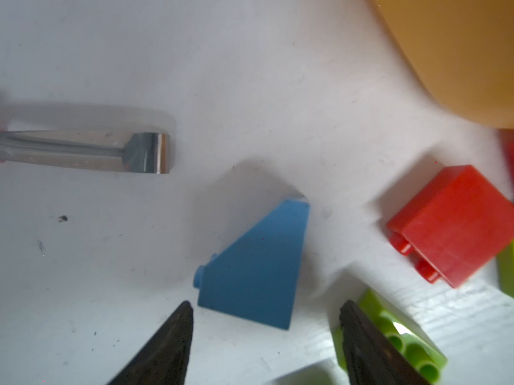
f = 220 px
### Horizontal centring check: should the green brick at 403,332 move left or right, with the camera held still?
left

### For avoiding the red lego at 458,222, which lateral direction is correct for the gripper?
left

